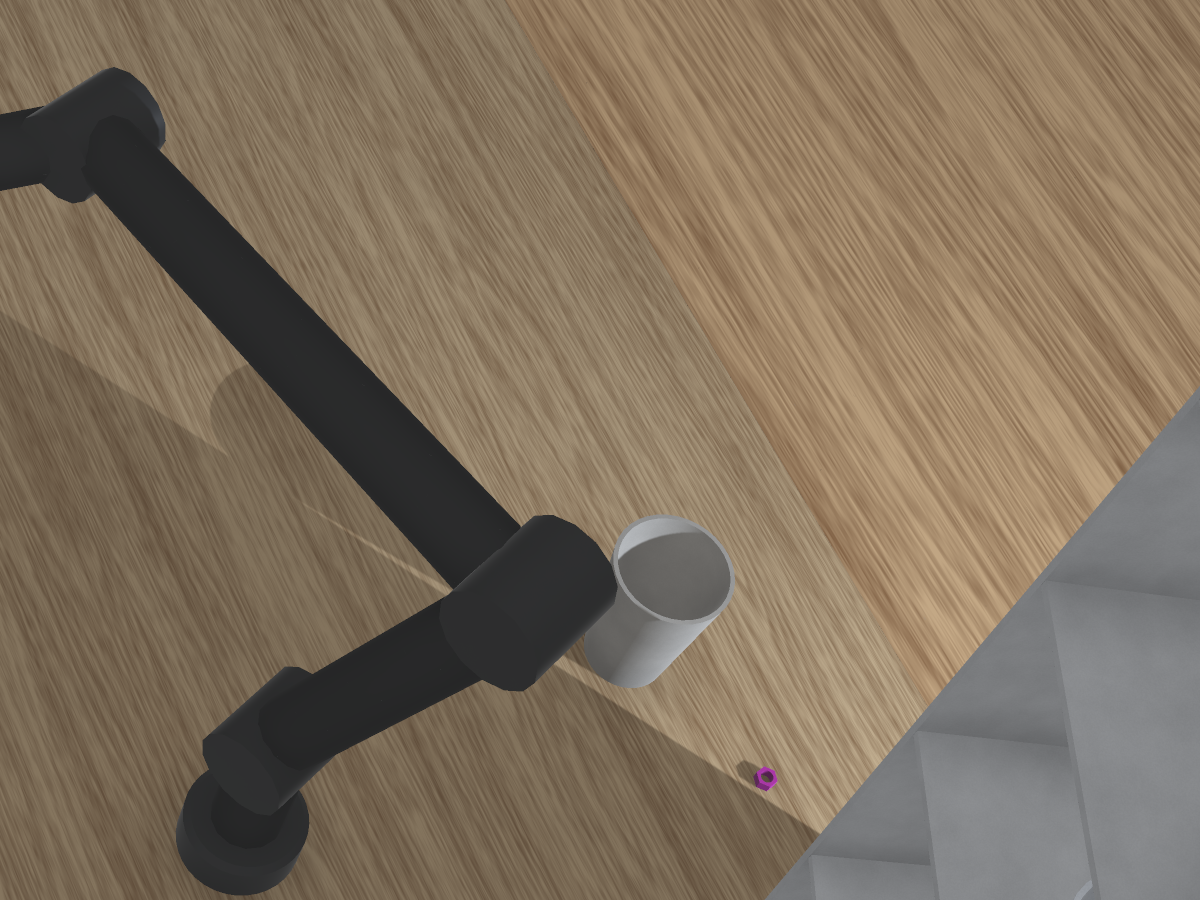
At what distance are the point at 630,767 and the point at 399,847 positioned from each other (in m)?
0.166

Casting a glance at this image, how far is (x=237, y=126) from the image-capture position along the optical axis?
5.676 feet

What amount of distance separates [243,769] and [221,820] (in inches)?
3.39

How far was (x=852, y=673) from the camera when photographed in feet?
5.311

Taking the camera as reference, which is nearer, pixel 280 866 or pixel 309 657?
pixel 280 866

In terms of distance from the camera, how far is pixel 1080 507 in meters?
2.793

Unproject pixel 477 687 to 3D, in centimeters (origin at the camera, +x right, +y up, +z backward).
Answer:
(-7.8, -15.1, -152.6)

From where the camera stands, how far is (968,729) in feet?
4.034

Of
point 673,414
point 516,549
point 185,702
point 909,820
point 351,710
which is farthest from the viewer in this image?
point 673,414

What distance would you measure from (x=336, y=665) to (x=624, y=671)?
0.352 m

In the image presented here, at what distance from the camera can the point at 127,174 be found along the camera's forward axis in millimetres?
1318

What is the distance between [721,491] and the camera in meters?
1.673

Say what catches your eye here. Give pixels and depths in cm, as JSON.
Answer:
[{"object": "cup", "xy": [666, 585], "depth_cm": 155.8}]

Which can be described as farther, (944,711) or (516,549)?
(944,711)

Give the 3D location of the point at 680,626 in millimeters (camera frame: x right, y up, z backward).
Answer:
(49, -108, -1474)

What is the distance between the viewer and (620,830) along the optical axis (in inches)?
59.00

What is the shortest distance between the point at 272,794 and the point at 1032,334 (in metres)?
1.814

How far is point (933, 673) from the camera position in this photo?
259.6cm
